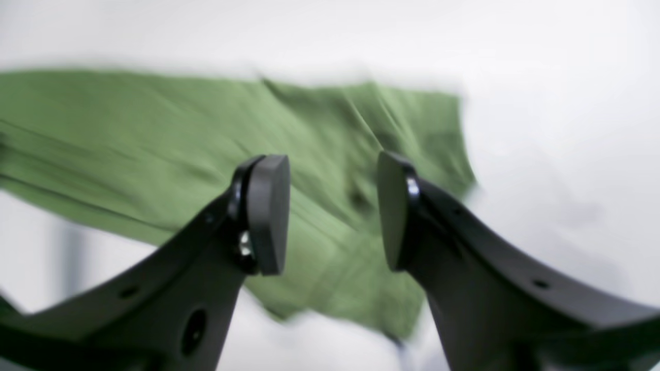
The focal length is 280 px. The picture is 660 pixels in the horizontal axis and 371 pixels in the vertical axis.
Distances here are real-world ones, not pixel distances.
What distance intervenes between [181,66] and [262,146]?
0.127 metres

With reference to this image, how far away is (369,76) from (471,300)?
208 mm

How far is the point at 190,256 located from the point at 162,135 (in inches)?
11.01

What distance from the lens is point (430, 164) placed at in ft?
0.725

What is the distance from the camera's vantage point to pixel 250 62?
0.877 feet

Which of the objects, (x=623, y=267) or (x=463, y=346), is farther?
(x=623, y=267)

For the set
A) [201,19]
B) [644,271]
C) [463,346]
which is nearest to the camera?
[463,346]

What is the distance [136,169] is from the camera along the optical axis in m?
0.298

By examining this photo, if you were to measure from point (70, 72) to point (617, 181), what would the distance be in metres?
0.541

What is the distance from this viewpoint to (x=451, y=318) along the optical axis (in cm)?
7.2

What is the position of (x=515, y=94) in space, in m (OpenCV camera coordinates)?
(0.134, -0.066, 0.203)

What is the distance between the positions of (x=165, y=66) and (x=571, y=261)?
0.394 meters

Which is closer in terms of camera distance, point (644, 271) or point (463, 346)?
point (463, 346)

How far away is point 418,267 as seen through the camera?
8.8 cm

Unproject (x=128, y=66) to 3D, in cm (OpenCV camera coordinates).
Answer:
(-22.3, -13.2, 30.9)

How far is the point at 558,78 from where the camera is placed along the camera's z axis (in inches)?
7.70

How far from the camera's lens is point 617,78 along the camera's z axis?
186 millimetres

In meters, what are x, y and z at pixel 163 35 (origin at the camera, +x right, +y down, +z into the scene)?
(-0.176, -0.159, 0.296)

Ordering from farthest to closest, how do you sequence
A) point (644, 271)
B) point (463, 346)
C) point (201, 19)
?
point (201, 19) > point (644, 271) > point (463, 346)

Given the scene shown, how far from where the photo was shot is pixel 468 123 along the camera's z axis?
21.2cm

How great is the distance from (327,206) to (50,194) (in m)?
0.357

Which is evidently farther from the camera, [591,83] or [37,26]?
[37,26]

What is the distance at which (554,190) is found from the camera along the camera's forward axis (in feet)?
0.642
